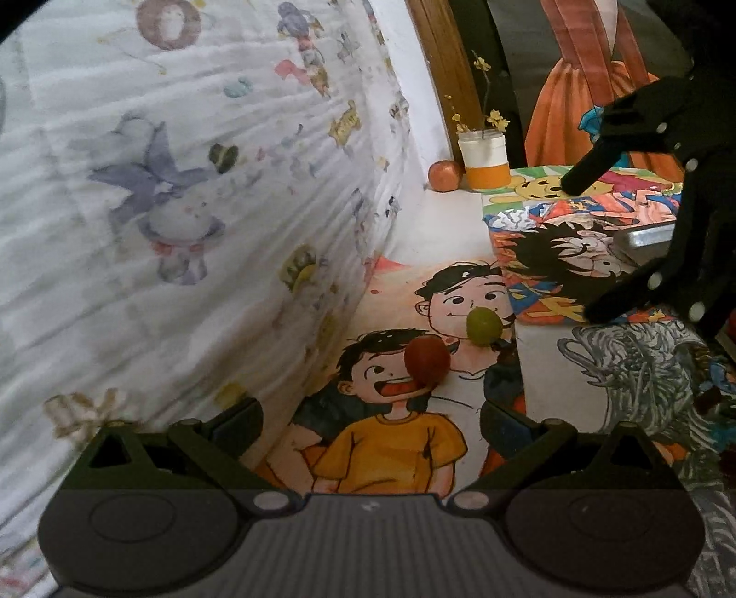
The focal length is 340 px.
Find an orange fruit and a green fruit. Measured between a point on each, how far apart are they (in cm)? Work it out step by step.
Orange fruit: pixel (445, 176), depth ≈ 56.1 cm
Green fruit: pixel (484, 325), depth ≈ 21.7 cm
Offset in the image plane ≈ 26.4 cm
Depth offset = 56.1 - 21.7 = 34.4 cm
Straight-line distance = √(offset in the image plane² + depth offset²) = √(26.4² + 34.4²) = 43.4 cm
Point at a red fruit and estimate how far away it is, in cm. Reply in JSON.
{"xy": [428, 361], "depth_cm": 20.1}
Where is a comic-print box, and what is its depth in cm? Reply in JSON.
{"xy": [575, 221], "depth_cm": 35.2}
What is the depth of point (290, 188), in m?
0.17
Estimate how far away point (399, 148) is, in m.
0.37
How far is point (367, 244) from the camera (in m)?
0.28
